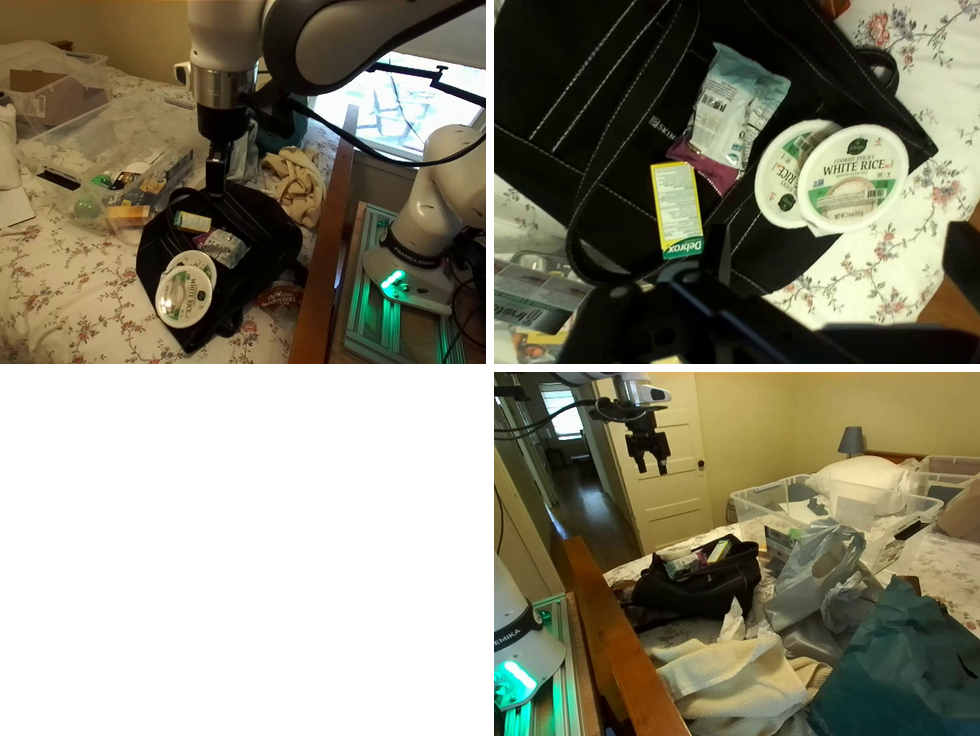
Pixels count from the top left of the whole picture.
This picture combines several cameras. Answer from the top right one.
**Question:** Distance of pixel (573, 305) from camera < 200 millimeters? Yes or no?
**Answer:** No.

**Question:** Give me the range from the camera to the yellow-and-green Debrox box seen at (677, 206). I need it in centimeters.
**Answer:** 44.3 centimeters.

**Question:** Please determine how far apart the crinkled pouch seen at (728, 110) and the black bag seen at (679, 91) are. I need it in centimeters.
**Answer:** 8.9 centimeters.

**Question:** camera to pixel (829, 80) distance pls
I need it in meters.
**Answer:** 0.443 meters.

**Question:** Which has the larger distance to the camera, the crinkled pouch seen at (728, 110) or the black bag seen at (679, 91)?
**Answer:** The black bag.

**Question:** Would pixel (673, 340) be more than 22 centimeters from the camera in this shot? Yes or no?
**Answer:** No.

